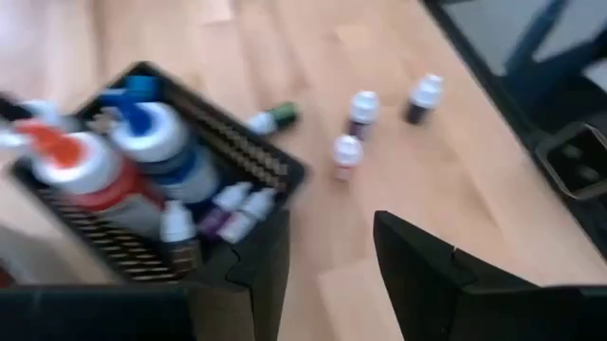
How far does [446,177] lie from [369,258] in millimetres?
91

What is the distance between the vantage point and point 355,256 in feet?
0.711

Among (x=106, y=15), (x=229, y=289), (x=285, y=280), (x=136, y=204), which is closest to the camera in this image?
(x=229, y=289)

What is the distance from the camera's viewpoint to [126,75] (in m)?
0.219

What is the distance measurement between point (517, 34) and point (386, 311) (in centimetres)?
30.4

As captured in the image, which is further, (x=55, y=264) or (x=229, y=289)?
(x=55, y=264)

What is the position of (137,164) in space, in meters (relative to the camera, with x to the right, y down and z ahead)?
(-0.088, -0.005, 0.159)

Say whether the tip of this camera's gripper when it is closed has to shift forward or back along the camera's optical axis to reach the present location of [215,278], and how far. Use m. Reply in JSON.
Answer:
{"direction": "back", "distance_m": 0.048}

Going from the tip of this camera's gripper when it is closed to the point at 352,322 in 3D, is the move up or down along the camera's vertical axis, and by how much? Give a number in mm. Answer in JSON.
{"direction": "down", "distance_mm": 78}

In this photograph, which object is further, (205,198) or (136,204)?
(205,198)

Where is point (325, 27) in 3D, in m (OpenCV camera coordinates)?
(0.020, -0.148, 0.312)

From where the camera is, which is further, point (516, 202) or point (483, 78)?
point (483, 78)

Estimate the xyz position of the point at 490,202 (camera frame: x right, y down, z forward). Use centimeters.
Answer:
(14.2, 2.2, 23.3)

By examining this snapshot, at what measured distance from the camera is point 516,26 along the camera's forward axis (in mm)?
316

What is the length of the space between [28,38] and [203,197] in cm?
27.7

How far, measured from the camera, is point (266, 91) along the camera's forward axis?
278mm

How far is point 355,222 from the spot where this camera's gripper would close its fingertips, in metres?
0.121

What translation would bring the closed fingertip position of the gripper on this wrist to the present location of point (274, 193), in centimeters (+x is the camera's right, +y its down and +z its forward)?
(-3.2, -0.5, 10.2)

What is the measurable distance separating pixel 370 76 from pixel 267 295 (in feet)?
0.832

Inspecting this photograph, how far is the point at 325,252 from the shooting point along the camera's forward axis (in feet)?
0.715

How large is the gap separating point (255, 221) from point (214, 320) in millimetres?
169

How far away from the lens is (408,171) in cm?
24.4

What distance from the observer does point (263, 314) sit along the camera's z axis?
0.069 m

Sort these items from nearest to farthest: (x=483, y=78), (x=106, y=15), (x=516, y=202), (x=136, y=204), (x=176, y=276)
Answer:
(x=136, y=204), (x=176, y=276), (x=516, y=202), (x=483, y=78), (x=106, y=15)

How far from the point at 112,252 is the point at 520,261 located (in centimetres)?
26.7

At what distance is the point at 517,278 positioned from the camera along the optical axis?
61 millimetres

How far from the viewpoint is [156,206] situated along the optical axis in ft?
0.612
